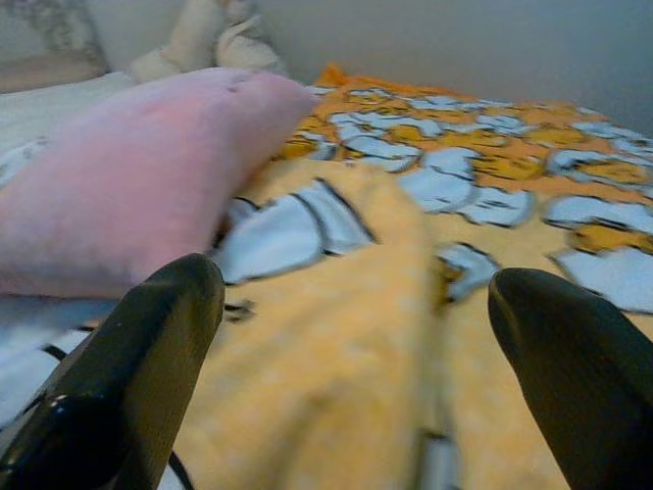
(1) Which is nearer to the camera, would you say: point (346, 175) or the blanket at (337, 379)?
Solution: the blanket at (337, 379)
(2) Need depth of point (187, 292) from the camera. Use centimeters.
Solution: 8.0 cm
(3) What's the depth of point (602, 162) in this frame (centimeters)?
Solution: 67.3 cm
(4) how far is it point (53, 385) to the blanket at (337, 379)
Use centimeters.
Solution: 17.8 cm
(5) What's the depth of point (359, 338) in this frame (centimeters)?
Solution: 23.6 cm
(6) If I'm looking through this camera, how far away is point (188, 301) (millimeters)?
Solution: 80 mm
